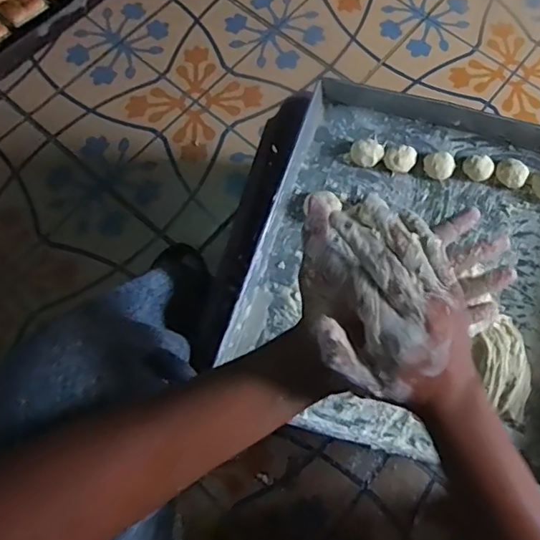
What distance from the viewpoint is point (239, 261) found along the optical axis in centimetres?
74.3

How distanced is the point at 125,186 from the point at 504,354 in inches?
32.85

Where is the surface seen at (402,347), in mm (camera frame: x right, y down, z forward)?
(89, 50, 336)

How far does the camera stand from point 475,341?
0.607m

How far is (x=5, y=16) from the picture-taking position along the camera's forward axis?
1208 millimetres

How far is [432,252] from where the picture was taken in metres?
0.361

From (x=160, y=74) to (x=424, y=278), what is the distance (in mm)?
1006

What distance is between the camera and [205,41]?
1.171 m

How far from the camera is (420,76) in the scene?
3.444ft

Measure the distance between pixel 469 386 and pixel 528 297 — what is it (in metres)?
0.336

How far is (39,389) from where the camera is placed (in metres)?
0.464

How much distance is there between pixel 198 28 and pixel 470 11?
64.5 centimetres

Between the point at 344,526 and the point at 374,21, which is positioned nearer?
the point at 344,526

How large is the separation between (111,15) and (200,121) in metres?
0.367

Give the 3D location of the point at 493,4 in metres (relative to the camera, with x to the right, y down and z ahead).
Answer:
(0.529, -0.630, 1.049)

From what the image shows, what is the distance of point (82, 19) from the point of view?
1227mm

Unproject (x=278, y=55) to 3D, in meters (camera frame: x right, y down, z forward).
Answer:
(0.025, -0.493, 1.132)

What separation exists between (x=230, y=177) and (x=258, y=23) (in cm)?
38.3

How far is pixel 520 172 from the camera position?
64.9 cm
